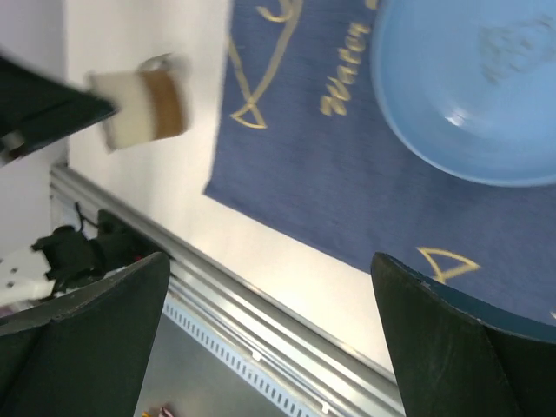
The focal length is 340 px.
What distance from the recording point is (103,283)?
104 mm

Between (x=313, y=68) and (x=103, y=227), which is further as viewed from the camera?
(x=103, y=227)

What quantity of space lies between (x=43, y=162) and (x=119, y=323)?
794 millimetres

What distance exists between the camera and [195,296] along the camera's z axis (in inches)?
20.99

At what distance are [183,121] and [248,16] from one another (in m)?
0.140

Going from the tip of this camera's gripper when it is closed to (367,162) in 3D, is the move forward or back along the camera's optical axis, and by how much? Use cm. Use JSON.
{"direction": "forward", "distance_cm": 17.8}

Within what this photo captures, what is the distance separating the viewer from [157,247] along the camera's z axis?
559 mm

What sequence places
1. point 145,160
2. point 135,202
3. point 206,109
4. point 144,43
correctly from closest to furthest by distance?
point 206,109 → point 144,43 → point 145,160 → point 135,202

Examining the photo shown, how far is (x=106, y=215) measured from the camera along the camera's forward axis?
623 mm

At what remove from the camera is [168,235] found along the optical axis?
1.783 ft

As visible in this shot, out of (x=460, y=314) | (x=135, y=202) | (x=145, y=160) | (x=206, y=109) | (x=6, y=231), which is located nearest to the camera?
(x=460, y=314)

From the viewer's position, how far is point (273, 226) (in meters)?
0.405

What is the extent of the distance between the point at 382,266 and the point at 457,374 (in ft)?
0.190

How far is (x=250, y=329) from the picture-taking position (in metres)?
0.477

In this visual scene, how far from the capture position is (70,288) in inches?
19.27

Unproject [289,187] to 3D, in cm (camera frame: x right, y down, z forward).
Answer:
(1.3, -2.7, 38.5)

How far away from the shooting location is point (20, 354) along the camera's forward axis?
0.062 metres

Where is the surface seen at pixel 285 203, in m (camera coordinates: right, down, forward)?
(0.009, -0.009, 0.392)

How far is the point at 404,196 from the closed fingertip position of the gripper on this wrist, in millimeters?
207

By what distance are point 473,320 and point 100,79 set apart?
1.125 feet

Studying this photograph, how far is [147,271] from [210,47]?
1.196 feet

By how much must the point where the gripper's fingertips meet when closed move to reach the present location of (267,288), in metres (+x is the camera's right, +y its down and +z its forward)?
(-0.010, 0.081, 0.295)

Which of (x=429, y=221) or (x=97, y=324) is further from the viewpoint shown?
(x=429, y=221)

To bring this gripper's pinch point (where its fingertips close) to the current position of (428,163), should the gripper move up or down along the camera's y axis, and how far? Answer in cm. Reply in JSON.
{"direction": "up", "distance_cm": 6.2}

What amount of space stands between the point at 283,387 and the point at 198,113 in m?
0.386

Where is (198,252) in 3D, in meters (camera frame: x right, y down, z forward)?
(-0.119, 0.061, 0.511)

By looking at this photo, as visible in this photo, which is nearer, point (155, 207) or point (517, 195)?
point (517, 195)
